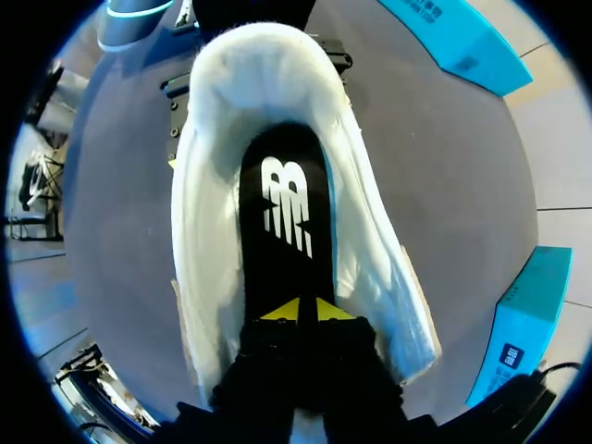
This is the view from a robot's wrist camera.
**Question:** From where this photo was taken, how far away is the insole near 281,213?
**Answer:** It's 11.5cm away.

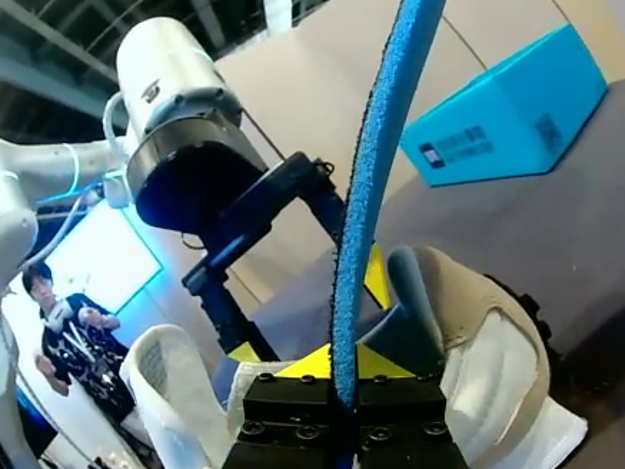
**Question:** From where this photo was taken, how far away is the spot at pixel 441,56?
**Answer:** It's 153.8cm away.

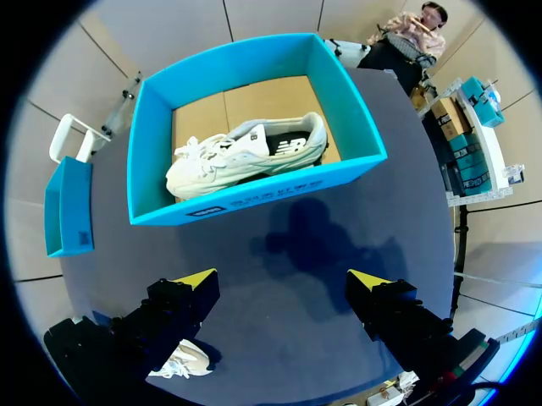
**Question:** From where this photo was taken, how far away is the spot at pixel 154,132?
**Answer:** It's 26.9cm away.

